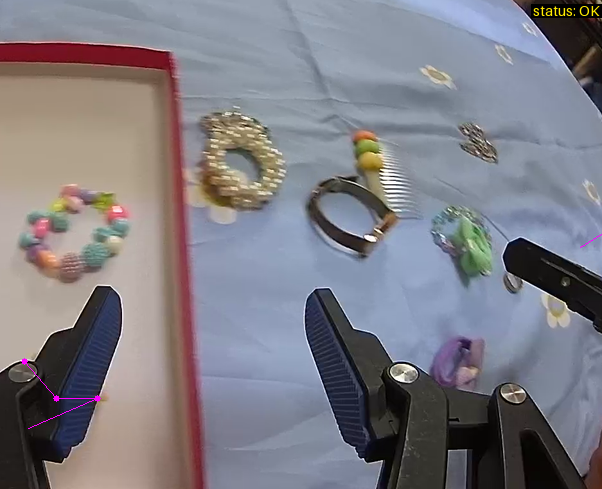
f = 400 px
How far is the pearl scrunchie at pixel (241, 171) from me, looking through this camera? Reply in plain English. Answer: The distance from the camera to the pearl scrunchie at pixel (241, 171) comes out to 0.264 m.
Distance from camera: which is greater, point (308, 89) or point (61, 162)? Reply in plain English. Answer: In terms of distance to the camera, between point (308, 89) and point (61, 162) the larger belongs to point (308, 89).
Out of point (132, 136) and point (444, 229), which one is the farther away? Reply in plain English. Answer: Looking at point (132, 136) and point (444, 229), the one further back is point (444, 229).
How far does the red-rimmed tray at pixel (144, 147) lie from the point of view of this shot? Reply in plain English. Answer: The image puts the red-rimmed tray at pixel (144, 147) at a depth of 0.240 m.
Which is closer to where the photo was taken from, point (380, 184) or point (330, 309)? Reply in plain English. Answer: Looking at point (380, 184) and point (330, 309), the camera sits closer to point (330, 309).
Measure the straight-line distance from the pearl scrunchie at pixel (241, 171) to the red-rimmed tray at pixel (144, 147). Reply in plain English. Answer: As the crow flies, the pearl scrunchie at pixel (241, 171) to the red-rimmed tray at pixel (144, 147) is 0.067 m.
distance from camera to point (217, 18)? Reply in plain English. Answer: In this image, the depth of point (217, 18) is roughly 0.332 m.
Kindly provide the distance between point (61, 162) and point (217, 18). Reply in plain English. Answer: The 3D distance between point (61, 162) and point (217, 18) comes to 0.221 m.
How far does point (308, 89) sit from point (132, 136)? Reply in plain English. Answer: Straight-line distance, point (132, 136) to point (308, 89): 0.164 m.
